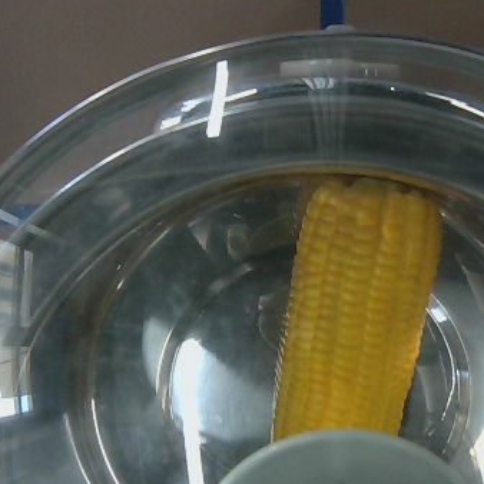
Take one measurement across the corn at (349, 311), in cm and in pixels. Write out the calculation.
Actual size ~ 4.7 cm
Opposite edges: (289, 302), (422, 324)
Size in the image = sqrt((422 - 289)**2 + (324 - 302)**2) = 135 px
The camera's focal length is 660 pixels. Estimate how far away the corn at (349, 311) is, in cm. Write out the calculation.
Distance = focal length * actual size / size in the image = 660 * 4.7 / 135 = 23.0 cm
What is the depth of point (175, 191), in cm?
19.6
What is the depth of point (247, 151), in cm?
19.3
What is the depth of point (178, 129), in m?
0.185
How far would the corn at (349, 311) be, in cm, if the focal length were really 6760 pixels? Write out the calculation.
Distance = focal length * actual size / size in the image = 6760 * 4.7 / 135 = 235.3 cm
